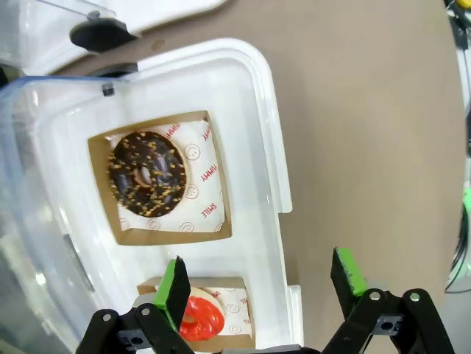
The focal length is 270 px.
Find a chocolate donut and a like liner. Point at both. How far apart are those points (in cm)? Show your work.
Chocolate donut: pixel (146, 175), depth ≈ 26.9 cm
Like liner: pixel (234, 308), depth ≈ 32.3 cm
Difference across the image ≈ 19.6 cm
Depth difference = 32.3 − 26.9 = 5.4 cm
Total distance = √(difference across the image² + depth difference²) = √(19.6² + 5.4²) = 20.3 cm
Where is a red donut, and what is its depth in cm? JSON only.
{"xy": [200, 318], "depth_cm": 31.2}
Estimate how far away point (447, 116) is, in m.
0.241
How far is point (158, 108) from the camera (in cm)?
26.9
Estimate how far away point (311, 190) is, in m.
0.285
